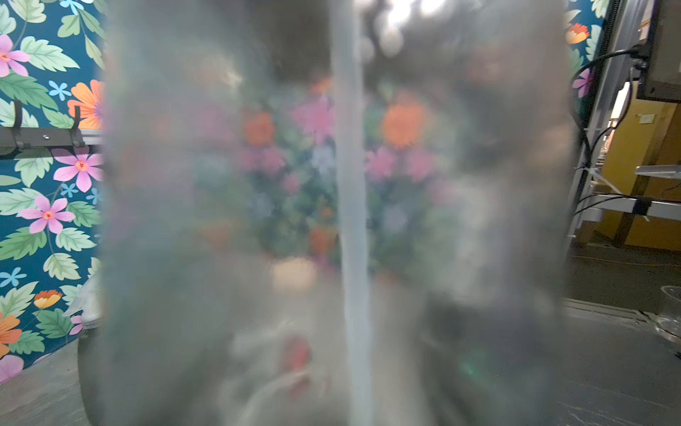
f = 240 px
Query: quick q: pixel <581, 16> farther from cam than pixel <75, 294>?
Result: nope
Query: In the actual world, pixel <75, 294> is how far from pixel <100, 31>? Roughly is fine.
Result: Straight line: 54 centimetres.
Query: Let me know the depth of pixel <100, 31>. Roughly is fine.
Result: It's 49 centimetres away.
